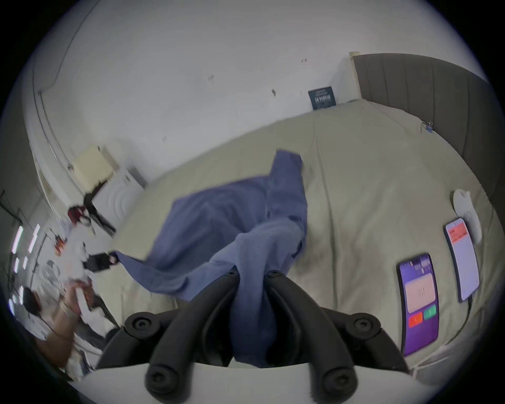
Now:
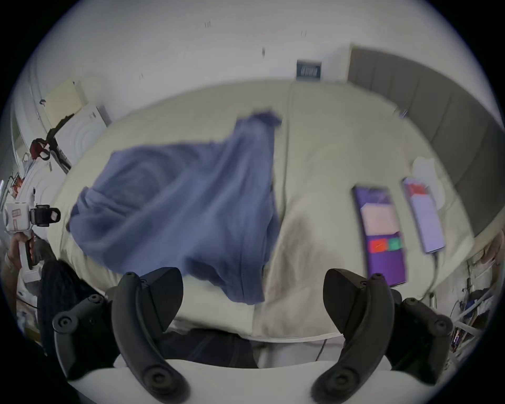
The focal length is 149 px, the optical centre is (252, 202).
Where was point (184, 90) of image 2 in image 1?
[209, 146]
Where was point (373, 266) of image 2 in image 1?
[408, 339]
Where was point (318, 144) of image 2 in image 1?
[363, 219]
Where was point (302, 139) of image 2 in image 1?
[347, 216]
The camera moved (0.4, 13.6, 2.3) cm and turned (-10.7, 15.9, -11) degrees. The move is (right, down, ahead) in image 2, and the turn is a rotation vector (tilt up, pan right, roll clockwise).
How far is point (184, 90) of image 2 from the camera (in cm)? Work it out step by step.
Match in image 1: (209, 146)
Lens distortion: too large to triangulate
Depth ~ 87.3 cm
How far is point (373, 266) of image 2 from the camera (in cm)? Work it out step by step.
Match in image 1: (408, 339)
Lens distortion: too large to triangulate
Depth ~ 13.9 cm
